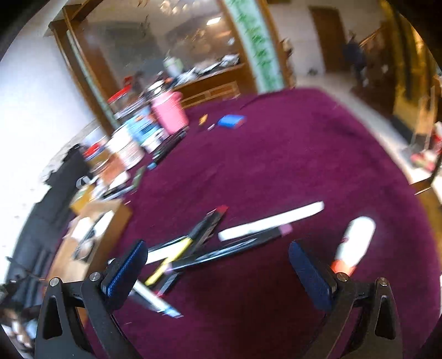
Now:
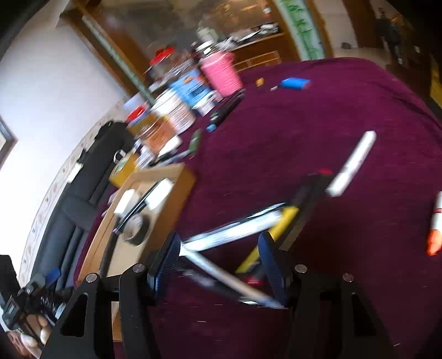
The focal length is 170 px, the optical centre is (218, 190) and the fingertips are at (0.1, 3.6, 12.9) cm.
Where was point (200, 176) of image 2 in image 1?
[135, 210]
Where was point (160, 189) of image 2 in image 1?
[104, 219]
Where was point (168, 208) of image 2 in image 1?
[107, 236]
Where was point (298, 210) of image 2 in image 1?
[191, 241]
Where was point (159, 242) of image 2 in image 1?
[101, 263]
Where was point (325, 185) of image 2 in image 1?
[217, 221]
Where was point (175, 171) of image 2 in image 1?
[115, 206]
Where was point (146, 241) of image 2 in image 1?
[90, 263]
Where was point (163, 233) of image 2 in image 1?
[104, 256]
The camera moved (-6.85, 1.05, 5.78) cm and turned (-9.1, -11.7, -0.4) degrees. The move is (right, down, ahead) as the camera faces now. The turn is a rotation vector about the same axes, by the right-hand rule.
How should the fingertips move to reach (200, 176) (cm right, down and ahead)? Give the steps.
In image 1: (135, 210)
Lens distortion: too large to triangulate
Estimated depth ≈ 28.2 cm
Right of the camera = (x - centre x) * depth / focal length = (200 - 218) * 28.2 / 170 = -3.0 cm
Down from the camera = (y - centre y) * depth / focal length = (176 - 190) * 28.2 / 170 = -2.3 cm
Offset = (right, down, depth) - fingertips = (-3.0, -2.3, 28.2) - (0.1, 3.6, 12.9) = (-3.1, -5.9, 15.3) cm
Would the fingertips close on that exact spot? no
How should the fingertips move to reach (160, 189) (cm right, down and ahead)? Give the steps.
In image 1: (104, 219)
Lens distortion: too large to triangulate
Estimated depth ≈ 26.3 cm
Right of the camera ≈ -9.3 cm
Down from the camera ≈ -0.2 cm
Offset = (right, down, depth) - fingertips = (-9.3, -0.2, 26.3) - (0.1, 3.6, 12.9) = (-9.4, -3.8, 13.4) cm
Would the fingertips close on that exact spot? no
